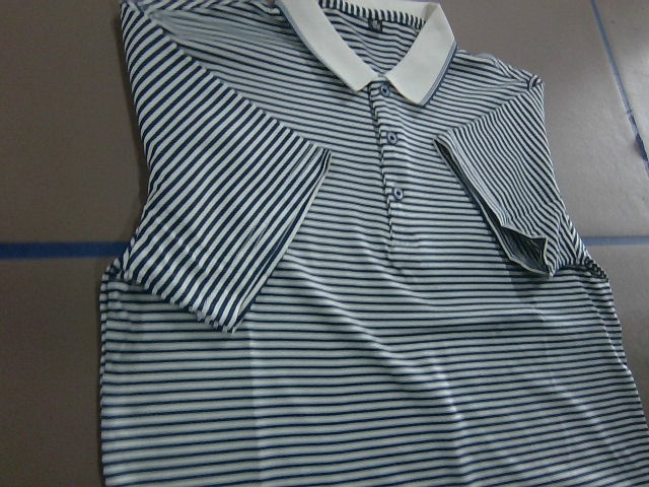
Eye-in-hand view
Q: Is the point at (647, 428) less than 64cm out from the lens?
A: Yes
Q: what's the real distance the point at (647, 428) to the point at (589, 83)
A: They're about 41.8cm apart.
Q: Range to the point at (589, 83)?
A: Roughly 60.8cm.
